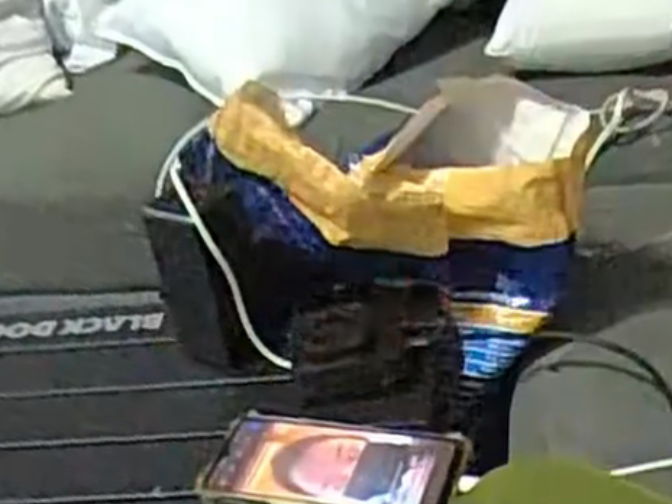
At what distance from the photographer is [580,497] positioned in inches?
18.80

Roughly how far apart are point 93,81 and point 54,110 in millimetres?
67

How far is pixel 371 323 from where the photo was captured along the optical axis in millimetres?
813

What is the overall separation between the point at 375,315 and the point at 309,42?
27.80 inches

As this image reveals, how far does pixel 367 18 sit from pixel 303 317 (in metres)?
0.699

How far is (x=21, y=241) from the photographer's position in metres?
1.408

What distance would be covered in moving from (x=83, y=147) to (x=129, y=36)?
15.2 centimetres

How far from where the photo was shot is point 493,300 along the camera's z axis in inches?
33.15

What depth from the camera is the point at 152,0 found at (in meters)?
1.393

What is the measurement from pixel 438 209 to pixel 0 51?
0.873 metres

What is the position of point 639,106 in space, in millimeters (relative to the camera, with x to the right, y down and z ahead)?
(332, -158, 1156)

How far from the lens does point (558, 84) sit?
130.2cm

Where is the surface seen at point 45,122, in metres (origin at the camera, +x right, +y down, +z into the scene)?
(-0.369, -0.163, 1.433)

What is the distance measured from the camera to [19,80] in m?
1.446

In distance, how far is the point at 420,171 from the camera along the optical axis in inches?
32.52

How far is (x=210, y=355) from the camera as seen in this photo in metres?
0.835

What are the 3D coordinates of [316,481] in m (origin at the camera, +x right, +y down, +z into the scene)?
(-0.012, 0.146, 0.669)
